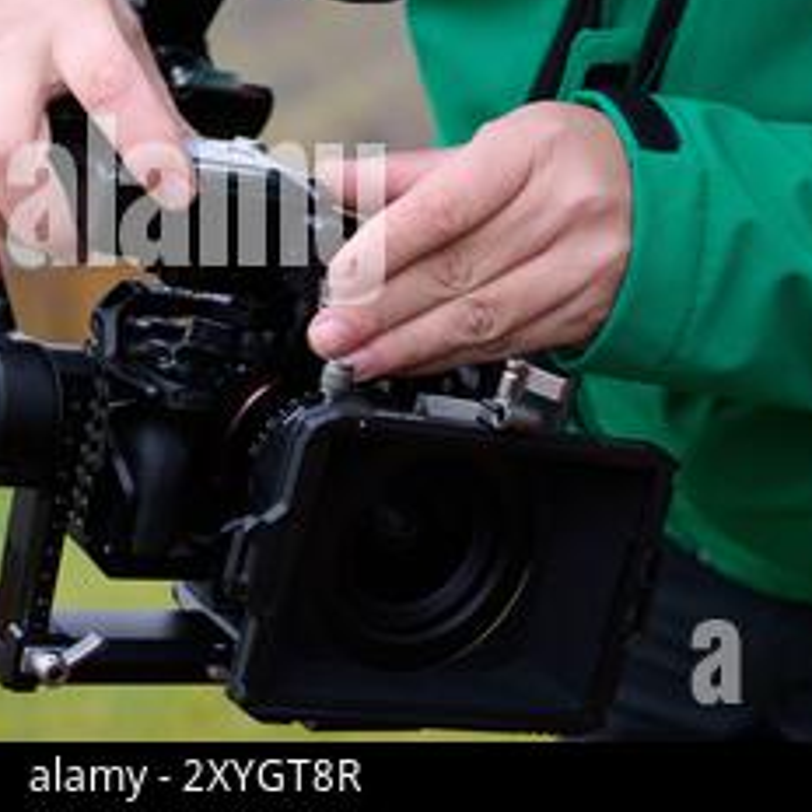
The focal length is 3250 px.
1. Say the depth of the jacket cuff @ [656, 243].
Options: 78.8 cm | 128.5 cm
128.5 cm
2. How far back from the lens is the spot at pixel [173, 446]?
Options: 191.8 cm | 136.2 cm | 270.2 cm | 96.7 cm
136.2 cm
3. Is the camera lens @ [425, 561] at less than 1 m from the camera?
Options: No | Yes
No
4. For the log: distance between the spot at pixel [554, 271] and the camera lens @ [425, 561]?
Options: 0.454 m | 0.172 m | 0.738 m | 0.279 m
0.172 m
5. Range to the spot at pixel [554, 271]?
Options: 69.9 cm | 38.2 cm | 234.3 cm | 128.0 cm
128.0 cm
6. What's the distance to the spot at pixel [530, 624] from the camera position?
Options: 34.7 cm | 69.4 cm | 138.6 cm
138.6 cm
